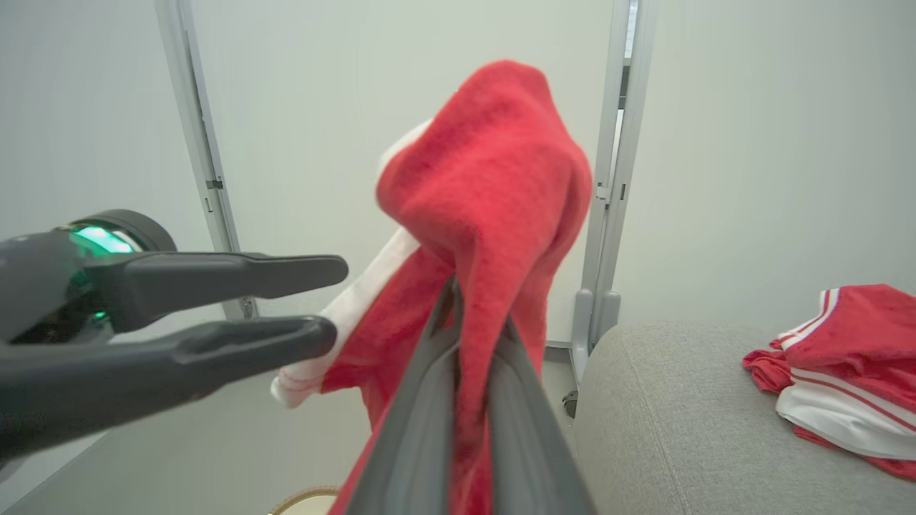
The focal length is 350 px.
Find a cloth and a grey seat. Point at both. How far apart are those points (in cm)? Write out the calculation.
Cloth: at (841, 370), depth: about 28.1 cm
Grey seat: at (691, 449), depth: about 31.6 cm
Difference across the image: about 13.6 cm
Depth difference = 31.6 - 28.1 = 3.5 cm
Distance = sqrt(difference across the image^2 + depth difference^2) = sqrt(13.6^2 + 3.5^2) = 14.0 cm
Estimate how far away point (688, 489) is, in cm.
28.7
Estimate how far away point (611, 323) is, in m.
0.868
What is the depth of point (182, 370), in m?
0.080
